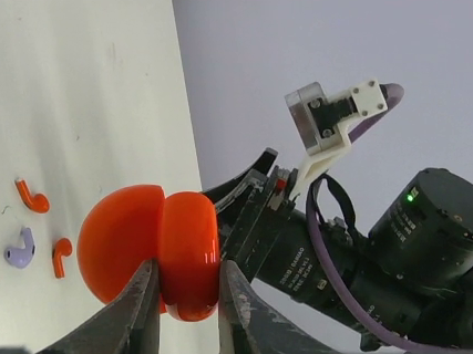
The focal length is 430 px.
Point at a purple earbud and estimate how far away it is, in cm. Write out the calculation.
Location: (18, 258)
Opposite edges: (11, 264), (33, 237)
Size in pixels = sqrt((33 - 11)^2 + (264 - 237)^2) = 35 px
Real size ≈ 2.5 cm
Distance from the camera = focal length * real size / size in pixels = 430 * 2.5 / 35 = 30.7 cm
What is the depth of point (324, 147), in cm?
26.0
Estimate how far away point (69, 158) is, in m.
0.383
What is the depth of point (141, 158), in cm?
53.4
